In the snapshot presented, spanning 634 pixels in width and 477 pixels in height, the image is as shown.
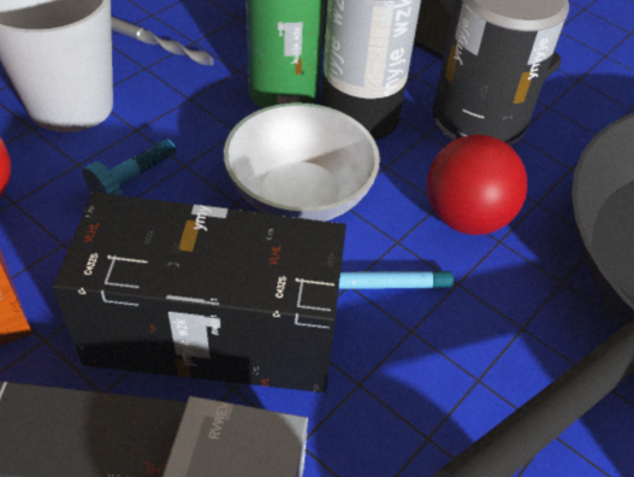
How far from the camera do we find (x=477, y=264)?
1.571 ft

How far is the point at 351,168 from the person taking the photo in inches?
20.13

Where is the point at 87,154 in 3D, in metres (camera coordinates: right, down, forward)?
(-0.156, -0.056, 0.524)

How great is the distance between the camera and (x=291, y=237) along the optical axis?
389mm

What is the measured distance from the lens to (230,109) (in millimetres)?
563

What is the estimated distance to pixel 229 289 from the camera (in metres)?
0.365

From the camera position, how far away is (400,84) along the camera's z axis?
0.523m

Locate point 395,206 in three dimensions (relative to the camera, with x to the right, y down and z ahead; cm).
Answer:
(5.4, -2.2, 50.8)

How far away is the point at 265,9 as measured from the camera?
49.4 cm

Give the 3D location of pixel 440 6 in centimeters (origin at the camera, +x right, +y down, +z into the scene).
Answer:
(10.9, -20.2, 65.5)

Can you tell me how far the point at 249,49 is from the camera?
1.751ft

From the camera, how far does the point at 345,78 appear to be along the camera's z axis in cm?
51.2
